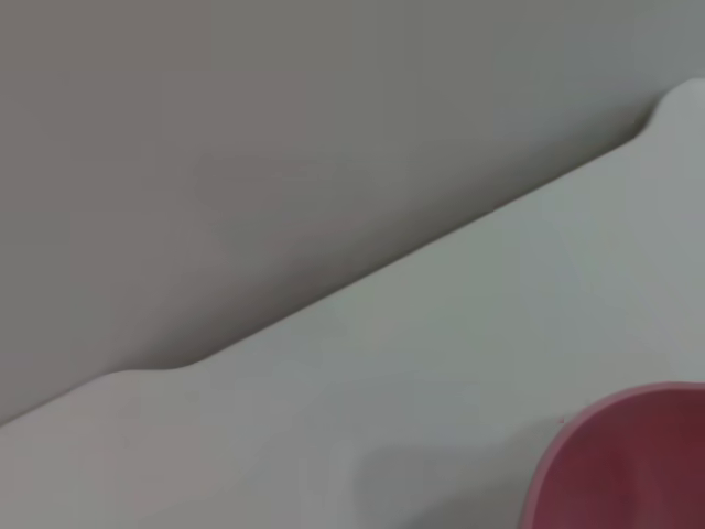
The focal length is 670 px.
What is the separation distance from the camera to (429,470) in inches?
13.03

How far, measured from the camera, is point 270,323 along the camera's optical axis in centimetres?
44.3

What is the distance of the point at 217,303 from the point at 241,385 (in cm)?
5.4

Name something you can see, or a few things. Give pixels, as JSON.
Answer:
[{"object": "pink bowl", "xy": [629, 464]}]

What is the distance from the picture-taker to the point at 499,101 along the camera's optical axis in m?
0.40

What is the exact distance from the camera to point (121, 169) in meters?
0.32

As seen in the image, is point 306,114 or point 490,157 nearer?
point 306,114

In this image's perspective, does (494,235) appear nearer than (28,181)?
No

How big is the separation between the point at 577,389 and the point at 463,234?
0.12 metres

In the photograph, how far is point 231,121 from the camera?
0.32 m

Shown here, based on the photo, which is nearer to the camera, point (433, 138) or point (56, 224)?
point (56, 224)

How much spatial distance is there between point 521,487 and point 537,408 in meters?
0.04

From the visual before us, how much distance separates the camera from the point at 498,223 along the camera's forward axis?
1.384 feet

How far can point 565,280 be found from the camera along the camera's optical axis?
386mm

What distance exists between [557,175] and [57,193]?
32.8 cm

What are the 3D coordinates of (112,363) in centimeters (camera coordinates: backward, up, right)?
(-40.0, -5.7, -13.8)

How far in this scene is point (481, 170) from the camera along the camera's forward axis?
43.5cm

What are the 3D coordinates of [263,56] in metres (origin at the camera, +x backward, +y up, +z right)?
(-0.308, 0.096, -0.037)
